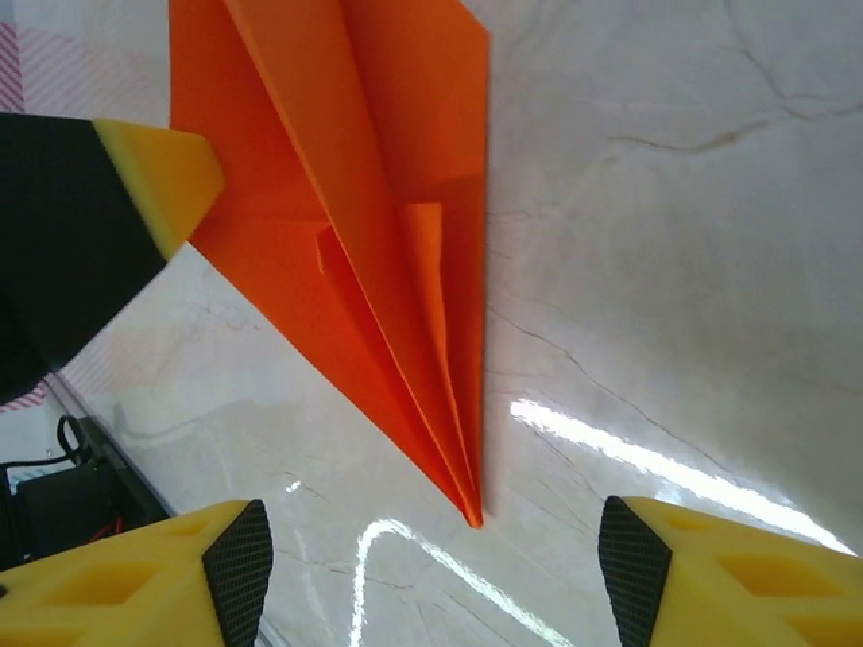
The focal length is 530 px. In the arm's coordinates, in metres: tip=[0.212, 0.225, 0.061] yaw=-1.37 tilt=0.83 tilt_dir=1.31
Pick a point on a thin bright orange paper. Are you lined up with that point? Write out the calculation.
Thin bright orange paper: at (340, 108)
Spot straight below the gripper: (584, 446)
Error right in the image ~ -0.057 m
Error up in the image ~ 0.087 m
Image right, in the arm's axes = (cos(yaw), sin(yaw)) = (cos(-1.37), sin(-1.37)) = (0.199, -0.980)
Image up, in the arm's axes = (-sin(yaw), cos(yaw)) = (0.980, 0.199)
Move = error right * image right + error up * image up = -0.057 * (0.199, -0.980) + 0.087 * (0.980, 0.199) = (0.074, 0.073) m
Goal = tip + move = (0.212, 0.225) + (0.074, 0.073) = (0.286, 0.298) m
Distance to move = sqrt(0.074**2 + 0.073**2) = 0.104 m
Lined up (within 0.02 m)? 0.104 >= 0.02, so no
